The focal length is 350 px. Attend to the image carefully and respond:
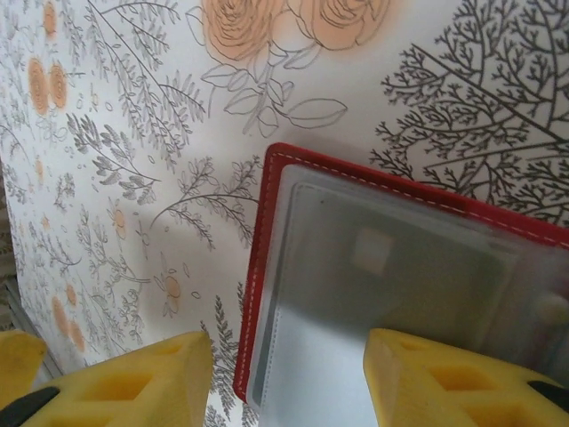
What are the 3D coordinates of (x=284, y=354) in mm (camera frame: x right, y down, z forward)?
(-1, 47, 116)

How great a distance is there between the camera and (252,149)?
0.12 metres

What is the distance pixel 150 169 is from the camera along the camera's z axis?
0.17 meters

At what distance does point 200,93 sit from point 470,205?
0.10m

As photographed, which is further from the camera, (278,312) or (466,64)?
(278,312)

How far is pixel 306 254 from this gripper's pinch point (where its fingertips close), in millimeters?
26

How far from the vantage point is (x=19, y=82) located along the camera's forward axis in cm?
27.7

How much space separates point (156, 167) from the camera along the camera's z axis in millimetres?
163

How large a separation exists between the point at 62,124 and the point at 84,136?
0.04 metres

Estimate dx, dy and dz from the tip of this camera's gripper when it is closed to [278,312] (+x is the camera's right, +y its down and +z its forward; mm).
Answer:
(-4, -3, 21)

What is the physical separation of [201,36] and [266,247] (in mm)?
81

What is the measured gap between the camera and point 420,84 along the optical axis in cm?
8.1

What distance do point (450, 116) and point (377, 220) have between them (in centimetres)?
2.9

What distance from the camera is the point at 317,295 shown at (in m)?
0.10

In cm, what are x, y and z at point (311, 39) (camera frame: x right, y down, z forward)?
(0.7, -4.9, 9.8)

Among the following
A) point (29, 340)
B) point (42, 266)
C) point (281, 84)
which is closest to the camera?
point (281, 84)

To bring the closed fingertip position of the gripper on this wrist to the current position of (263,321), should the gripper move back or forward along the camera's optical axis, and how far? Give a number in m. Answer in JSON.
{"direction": "forward", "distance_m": 0.027}

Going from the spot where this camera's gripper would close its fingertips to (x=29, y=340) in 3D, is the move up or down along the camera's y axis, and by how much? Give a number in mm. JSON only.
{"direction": "down", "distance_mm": 19}

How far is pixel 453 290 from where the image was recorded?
0.08 meters

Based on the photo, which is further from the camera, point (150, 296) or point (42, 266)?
point (42, 266)

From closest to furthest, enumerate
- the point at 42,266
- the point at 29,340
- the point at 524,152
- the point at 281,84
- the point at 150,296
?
the point at 524,152 < the point at 281,84 < the point at 29,340 < the point at 150,296 < the point at 42,266

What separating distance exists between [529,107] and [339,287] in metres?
0.06

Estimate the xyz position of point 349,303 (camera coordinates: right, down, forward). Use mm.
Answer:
(17, 25, 97)

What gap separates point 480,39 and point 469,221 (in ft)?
0.13

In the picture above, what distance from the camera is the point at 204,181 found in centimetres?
14.1

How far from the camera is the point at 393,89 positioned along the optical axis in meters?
0.09
